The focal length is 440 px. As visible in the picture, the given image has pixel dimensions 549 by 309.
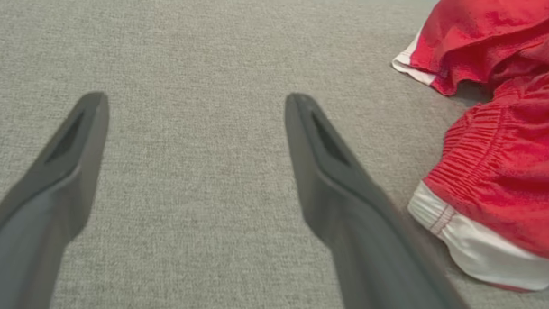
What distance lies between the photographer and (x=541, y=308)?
0.231 meters

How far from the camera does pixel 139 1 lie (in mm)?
304

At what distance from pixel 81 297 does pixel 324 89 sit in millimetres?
186

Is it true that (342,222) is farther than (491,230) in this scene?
No

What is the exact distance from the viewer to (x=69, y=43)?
0.823 ft

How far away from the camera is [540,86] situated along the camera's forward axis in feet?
0.835

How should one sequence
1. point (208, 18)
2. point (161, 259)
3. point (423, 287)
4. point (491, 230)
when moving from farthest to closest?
point (208, 18) > point (491, 230) > point (161, 259) > point (423, 287)

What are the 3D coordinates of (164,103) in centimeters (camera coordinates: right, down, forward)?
(-6.1, -2.8, 24.0)

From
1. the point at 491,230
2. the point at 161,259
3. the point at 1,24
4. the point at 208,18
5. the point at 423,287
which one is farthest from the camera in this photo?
the point at 208,18

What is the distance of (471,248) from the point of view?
0.730 feet

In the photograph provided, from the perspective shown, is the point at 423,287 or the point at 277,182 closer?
the point at 423,287

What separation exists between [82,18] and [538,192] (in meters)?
0.268

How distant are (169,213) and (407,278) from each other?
141 mm

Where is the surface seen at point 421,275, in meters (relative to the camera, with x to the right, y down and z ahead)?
(0.022, 0.018, 0.076)

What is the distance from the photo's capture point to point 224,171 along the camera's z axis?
22.3 cm

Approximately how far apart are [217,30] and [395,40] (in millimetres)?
144

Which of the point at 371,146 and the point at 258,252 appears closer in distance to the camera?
the point at 258,252

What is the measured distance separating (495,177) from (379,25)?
7.57 inches

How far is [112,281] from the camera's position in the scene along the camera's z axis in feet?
0.574

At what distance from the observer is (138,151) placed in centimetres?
21.4

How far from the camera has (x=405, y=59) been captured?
32.7cm

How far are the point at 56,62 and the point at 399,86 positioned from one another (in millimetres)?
222

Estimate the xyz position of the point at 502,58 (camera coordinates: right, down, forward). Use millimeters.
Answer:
(135, -59, 289)
